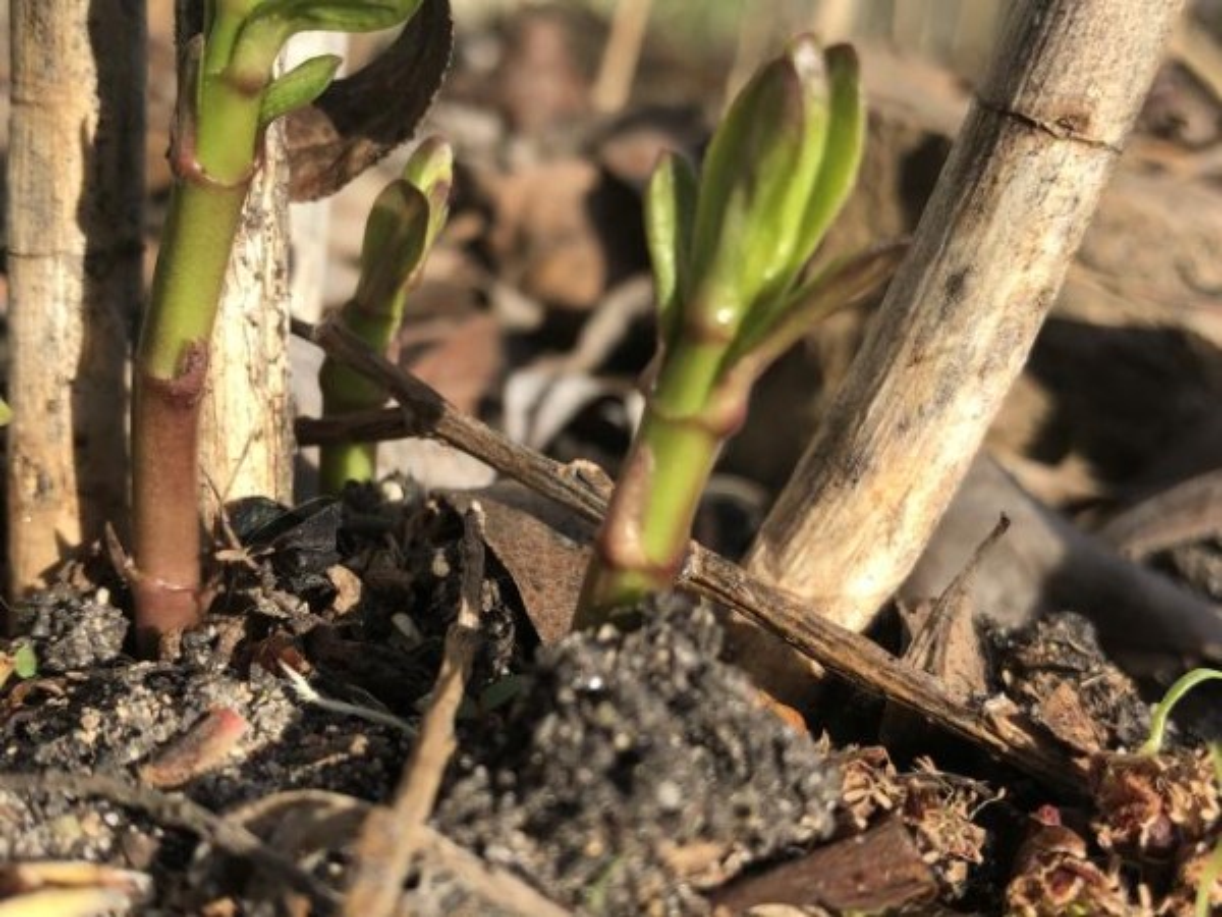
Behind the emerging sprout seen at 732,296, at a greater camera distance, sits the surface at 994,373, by 0.048 m.
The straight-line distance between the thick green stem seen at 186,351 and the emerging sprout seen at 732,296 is 0.055 m.
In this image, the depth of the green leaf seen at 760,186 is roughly 0.198 m.
